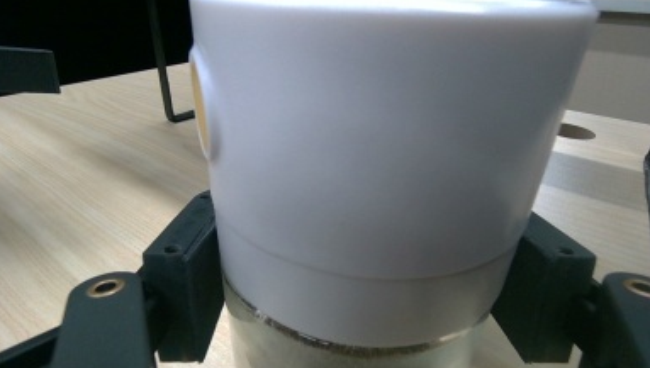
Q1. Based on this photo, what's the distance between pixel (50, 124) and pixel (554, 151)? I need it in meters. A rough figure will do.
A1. 0.51 meters.

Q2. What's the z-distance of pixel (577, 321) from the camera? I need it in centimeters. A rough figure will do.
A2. 7 centimeters.

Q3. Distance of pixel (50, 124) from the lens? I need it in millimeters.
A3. 365 millimeters.

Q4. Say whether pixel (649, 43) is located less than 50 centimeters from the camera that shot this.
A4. No.

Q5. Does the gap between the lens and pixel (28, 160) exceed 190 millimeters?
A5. Yes.

